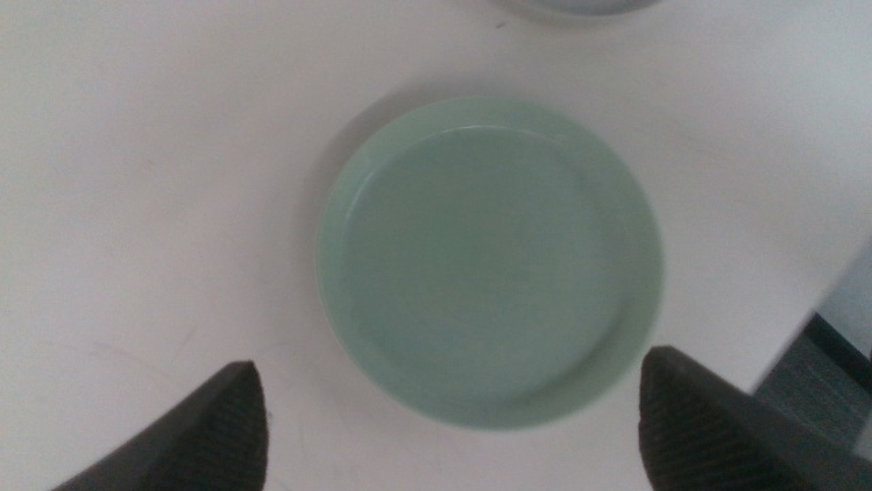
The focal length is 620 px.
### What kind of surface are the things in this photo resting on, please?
A plain white surface

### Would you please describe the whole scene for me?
A round, pale green dish with a raised rim sits on a white surface, with nothing in it. The edge of another greyish object shows at the top of the view, and two dark gripper fingers reach in from the bottom corners. On the right, past the edge of the white surface, there is a darker grey area.

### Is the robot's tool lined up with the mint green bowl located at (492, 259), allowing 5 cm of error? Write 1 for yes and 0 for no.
0

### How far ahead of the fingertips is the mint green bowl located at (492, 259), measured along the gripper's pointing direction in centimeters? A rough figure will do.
Around 23 cm.

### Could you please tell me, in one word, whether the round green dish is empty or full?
Empty

